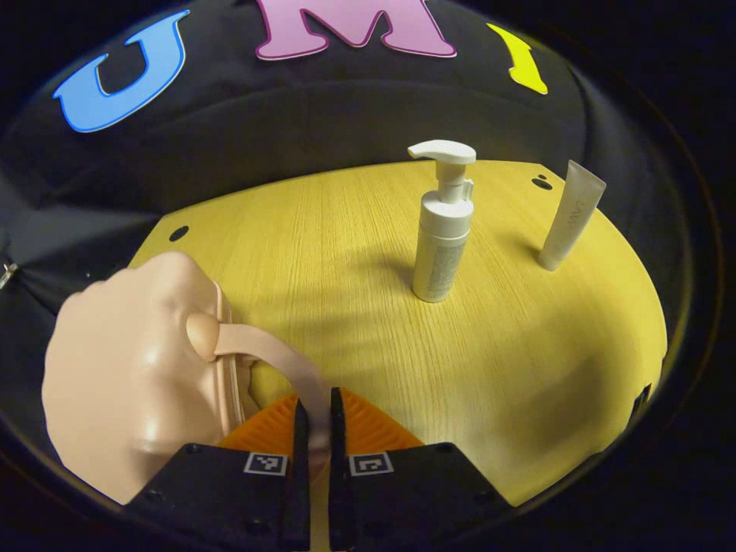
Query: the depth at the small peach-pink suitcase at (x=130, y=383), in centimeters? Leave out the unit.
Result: 7.0
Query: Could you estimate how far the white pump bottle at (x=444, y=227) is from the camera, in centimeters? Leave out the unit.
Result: 18.9
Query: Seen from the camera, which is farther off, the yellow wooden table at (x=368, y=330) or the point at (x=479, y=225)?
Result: point at (x=479, y=225)
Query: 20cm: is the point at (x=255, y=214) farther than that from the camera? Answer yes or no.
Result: yes
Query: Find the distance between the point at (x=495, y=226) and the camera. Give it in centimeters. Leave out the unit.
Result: 34.0
